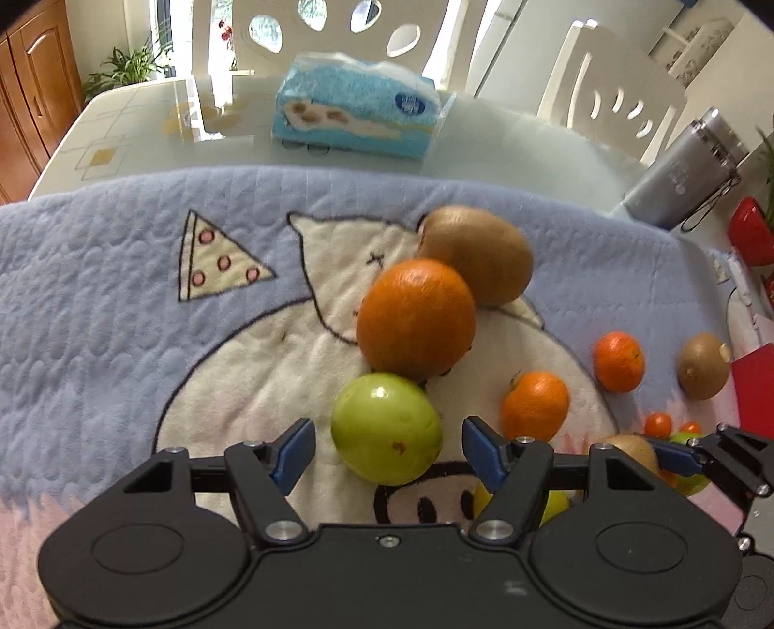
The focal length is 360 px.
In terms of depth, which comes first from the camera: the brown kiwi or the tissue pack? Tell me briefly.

The brown kiwi is closer to the camera.

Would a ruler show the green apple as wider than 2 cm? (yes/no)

Yes.

